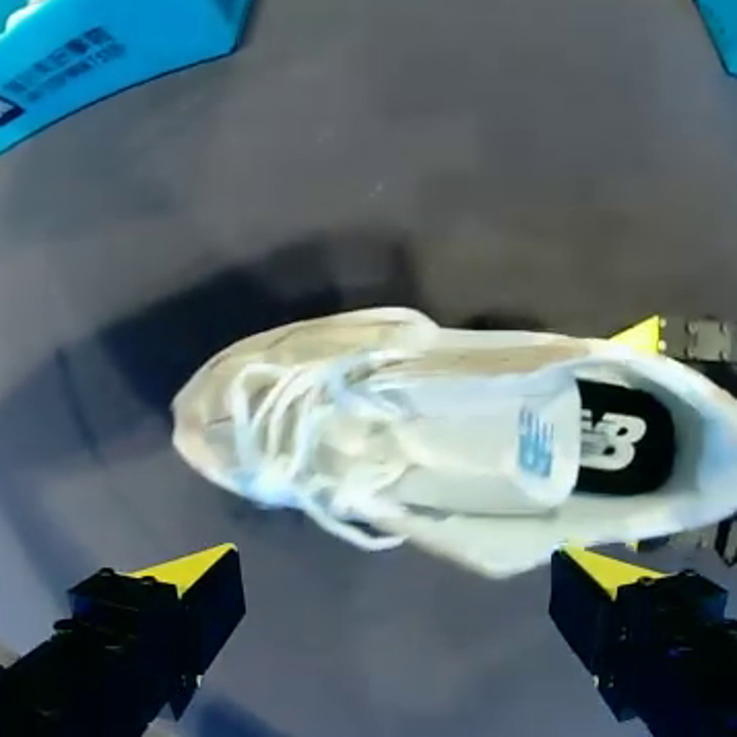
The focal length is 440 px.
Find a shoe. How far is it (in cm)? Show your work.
Location: (455, 442)
Opposite edges: (450, 558), (482, 331)
Apparent size = √((482 − 450)² + (558 − 331)²) = 229 px
True size ≈ 9.1 cm
Distance = focal length × true size / apparent size = 440 × 9.1 / 229 = 17.5 cm
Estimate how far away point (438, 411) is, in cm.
16.6
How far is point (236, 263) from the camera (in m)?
0.263
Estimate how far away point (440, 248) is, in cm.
24.8
